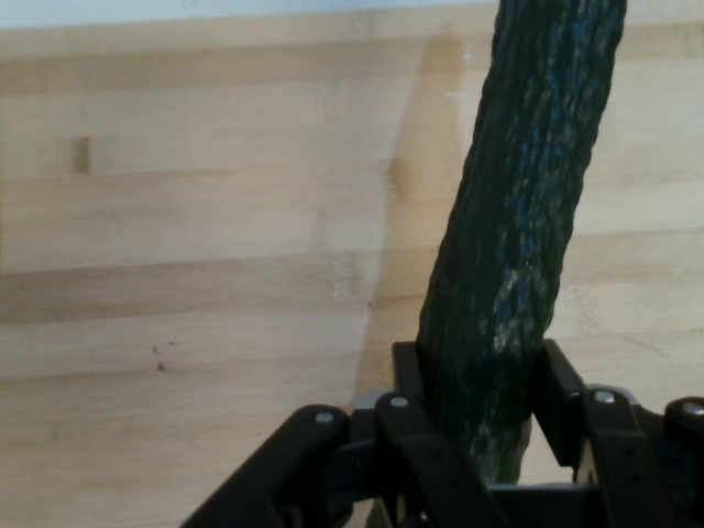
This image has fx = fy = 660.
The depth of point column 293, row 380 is 295 mm.
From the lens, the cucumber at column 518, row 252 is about 160 mm away.
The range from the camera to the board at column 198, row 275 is 313 mm.
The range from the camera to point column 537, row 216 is 160 mm.
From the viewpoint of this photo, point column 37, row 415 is 287 mm away.
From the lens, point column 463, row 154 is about 340 mm away.
